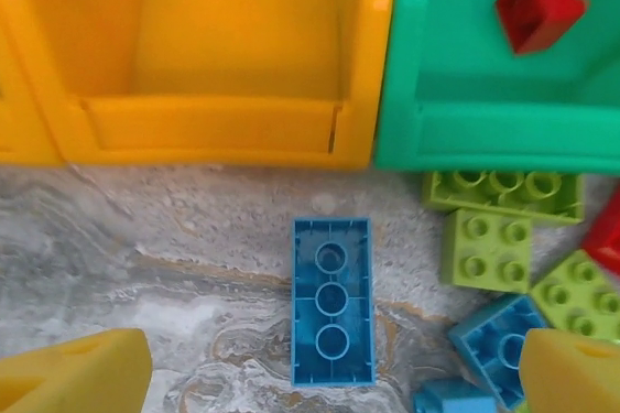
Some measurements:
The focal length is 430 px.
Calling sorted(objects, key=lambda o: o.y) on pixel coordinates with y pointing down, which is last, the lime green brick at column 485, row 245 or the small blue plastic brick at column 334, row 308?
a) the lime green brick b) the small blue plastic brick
b
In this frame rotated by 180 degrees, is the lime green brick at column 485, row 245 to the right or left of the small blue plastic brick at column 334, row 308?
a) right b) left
b
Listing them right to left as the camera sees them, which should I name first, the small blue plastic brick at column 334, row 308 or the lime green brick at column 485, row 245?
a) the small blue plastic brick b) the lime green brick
b
